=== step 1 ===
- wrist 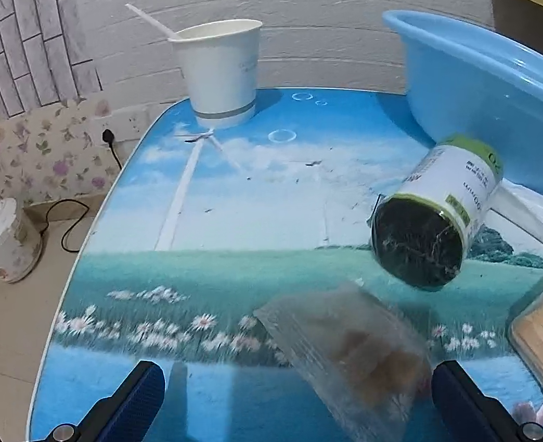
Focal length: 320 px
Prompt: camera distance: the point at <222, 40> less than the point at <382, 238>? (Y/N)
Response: N.

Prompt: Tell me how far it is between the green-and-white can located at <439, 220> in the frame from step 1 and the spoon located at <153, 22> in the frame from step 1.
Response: Approx. 23.8cm.

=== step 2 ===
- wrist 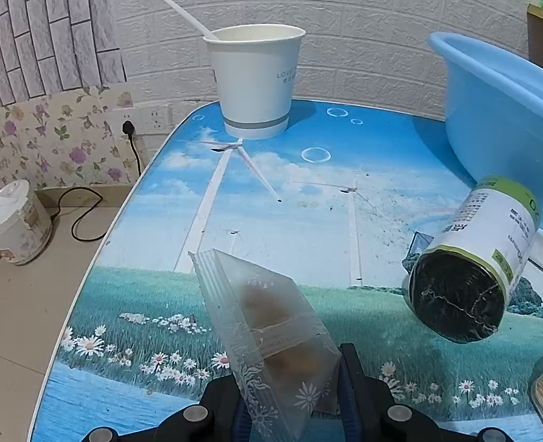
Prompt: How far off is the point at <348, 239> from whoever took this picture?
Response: Approx. 17.1cm.

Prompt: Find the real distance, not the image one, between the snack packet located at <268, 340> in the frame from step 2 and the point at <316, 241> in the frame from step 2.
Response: Approx. 8.8cm.

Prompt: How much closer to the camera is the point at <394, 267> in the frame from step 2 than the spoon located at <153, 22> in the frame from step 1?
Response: 4.5cm.

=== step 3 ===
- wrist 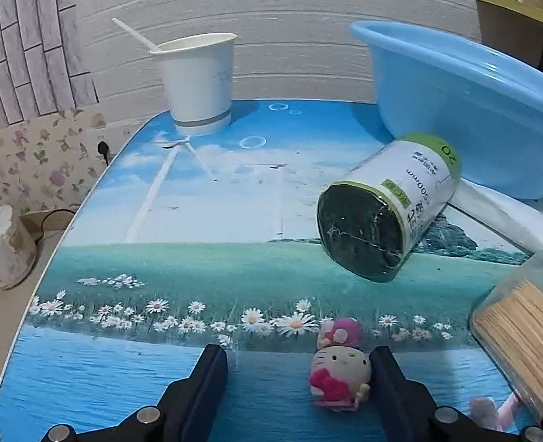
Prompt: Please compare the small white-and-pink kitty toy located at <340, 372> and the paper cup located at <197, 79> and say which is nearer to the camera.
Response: The small white-and-pink kitty toy.

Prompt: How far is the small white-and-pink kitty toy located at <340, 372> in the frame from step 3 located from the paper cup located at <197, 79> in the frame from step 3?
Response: Approx. 23.0cm.

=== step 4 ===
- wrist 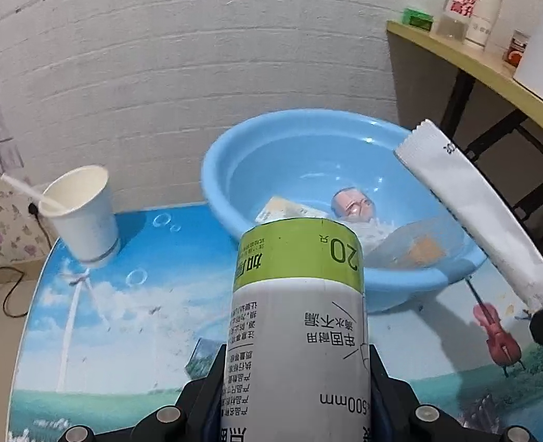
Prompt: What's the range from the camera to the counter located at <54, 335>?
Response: Approx. 23.0cm.

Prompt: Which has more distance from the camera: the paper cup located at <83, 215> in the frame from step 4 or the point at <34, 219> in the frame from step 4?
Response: The point at <34, 219> in the frame from step 4.

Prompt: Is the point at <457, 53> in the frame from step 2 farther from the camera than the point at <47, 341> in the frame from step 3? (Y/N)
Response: Y.

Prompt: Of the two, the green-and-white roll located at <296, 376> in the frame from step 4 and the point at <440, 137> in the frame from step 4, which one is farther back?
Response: The point at <440, 137> in the frame from step 4.

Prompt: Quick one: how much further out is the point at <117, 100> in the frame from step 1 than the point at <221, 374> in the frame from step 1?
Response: Approx. 59.0cm.

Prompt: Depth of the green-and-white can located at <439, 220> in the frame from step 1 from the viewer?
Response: Approx. 11.3cm.

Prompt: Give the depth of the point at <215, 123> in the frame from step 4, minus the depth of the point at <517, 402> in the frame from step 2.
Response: 60.2cm.

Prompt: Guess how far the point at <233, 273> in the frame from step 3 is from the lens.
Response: Approx. 15.7cm.

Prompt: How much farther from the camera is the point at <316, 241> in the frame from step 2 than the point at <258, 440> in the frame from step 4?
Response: 10.5cm.

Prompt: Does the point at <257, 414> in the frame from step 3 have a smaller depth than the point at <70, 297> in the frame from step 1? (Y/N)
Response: Y.

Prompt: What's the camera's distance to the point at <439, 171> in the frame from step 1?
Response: Approx. 13.2cm.

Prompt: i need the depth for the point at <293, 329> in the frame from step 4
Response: Approx. 8.2cm.

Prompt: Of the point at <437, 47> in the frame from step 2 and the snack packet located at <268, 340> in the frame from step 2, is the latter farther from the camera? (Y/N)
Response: N.

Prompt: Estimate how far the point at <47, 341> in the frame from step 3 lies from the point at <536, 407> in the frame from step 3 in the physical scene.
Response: Approx. 23.8cm.

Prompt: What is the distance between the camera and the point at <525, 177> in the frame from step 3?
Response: Approx. 17.0cm.

